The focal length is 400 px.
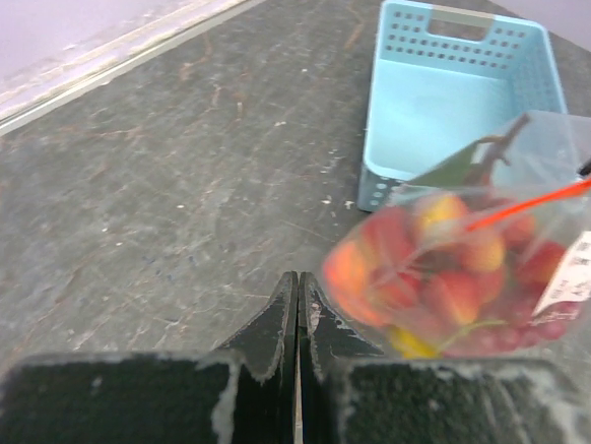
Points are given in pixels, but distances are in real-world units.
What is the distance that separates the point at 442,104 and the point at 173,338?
44.0 cm

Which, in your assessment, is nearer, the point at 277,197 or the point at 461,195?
the point at 461,195

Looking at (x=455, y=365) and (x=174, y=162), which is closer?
(x=455, y=365)

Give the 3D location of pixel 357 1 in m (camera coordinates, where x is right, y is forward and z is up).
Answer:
(0.102, 0.649, 0.361)

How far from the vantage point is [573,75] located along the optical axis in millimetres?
578

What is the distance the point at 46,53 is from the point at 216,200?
0.30 metres

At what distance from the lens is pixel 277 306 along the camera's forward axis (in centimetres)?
11.0

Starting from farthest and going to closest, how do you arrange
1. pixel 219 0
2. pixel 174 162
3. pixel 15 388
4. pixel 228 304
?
pixel 219 0 > pixel 174 162 > pixel 228 304 > pixel 15 388

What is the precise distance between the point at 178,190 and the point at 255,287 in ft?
0.47

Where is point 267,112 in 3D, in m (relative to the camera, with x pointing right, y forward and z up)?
(-0.036, 0.508, 0.140)

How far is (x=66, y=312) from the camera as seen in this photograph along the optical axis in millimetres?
365

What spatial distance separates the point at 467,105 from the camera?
53.1 centimetres

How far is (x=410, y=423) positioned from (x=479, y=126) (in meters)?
0.55

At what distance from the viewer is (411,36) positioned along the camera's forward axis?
538 millimetres

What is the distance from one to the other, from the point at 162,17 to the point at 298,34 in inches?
7.76

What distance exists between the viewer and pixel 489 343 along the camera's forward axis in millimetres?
262

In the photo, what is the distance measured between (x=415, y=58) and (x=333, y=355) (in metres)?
0.57

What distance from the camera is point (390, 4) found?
1.654ft

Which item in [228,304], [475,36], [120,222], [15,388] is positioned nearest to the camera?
[15,388]

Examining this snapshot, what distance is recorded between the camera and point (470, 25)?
1.795 feet

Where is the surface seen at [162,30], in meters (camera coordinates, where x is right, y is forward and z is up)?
(-0.191, 0.575, 0.275)

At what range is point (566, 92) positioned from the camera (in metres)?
0.56

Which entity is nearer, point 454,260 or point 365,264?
point 454,260
